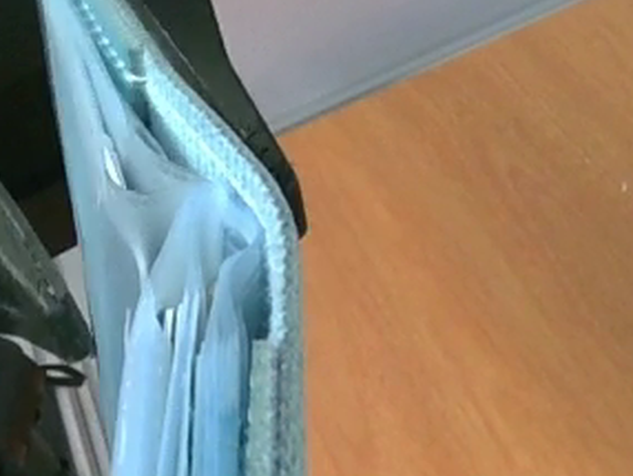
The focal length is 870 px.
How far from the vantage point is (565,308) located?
60.6cm

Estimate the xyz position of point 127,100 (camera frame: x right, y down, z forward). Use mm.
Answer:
(-26, -19, 119)

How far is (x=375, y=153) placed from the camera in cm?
73.5

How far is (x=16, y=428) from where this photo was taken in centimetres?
47.7

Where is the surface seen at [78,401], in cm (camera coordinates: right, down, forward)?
(-17.4, 11.9, 61.5)

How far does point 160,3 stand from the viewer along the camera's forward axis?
18.2 centimetres

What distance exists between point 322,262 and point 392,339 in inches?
3.59

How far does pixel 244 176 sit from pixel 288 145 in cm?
65.8

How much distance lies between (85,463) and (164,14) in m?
0.465

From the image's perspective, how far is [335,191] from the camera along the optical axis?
715 mm

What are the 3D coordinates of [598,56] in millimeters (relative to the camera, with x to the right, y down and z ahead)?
(225, -144, 761)

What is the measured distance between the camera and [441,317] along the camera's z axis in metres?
0.618

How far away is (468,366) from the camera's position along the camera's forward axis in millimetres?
589

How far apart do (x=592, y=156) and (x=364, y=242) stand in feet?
0.591

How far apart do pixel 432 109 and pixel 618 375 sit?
0.934 ft

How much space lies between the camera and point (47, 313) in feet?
0.473

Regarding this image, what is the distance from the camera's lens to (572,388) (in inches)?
22.30

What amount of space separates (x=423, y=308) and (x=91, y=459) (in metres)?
0.256
